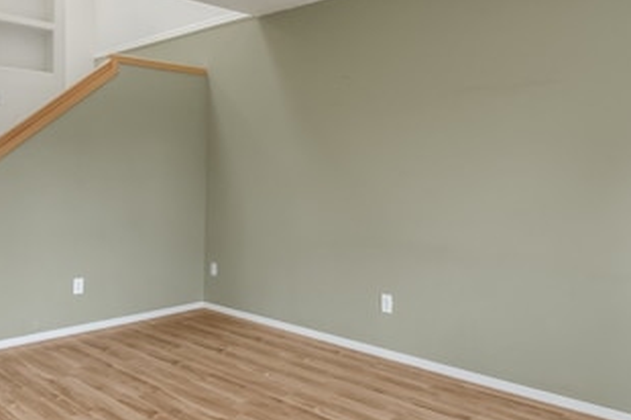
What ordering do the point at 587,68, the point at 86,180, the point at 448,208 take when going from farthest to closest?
the point at 86,180 → the point at 448,208 → the point at 587,68

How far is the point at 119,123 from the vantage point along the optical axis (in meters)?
4.59

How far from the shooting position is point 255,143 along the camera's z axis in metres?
4.81

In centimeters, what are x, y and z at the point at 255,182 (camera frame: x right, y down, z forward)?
(-51, -24, 482)

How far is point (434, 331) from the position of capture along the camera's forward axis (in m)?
3.80

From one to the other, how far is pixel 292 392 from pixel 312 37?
8.24ft

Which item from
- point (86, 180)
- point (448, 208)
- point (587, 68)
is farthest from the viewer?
point (86, 180)

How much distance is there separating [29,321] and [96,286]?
55 cm

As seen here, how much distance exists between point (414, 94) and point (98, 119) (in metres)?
2.44

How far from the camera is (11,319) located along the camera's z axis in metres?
4.06

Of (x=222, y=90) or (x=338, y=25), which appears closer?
(x=338, y=25)

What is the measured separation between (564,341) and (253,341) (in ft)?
6.90

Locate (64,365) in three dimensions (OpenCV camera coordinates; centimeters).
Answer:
(-161, 98, 373)

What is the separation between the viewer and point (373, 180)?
13.3 feet

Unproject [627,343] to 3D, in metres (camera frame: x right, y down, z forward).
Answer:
(1.55, 0.65, 3.07)

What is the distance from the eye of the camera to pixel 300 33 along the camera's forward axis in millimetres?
4421

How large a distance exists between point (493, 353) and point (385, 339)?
2.49ft

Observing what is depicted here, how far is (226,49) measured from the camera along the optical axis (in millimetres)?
4967

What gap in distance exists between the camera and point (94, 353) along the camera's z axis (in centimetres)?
397

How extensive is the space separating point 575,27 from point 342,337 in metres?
2.51

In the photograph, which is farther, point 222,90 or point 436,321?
point 222,90

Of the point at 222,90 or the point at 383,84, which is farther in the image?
the point at 222,90

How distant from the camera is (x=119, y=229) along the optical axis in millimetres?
4665
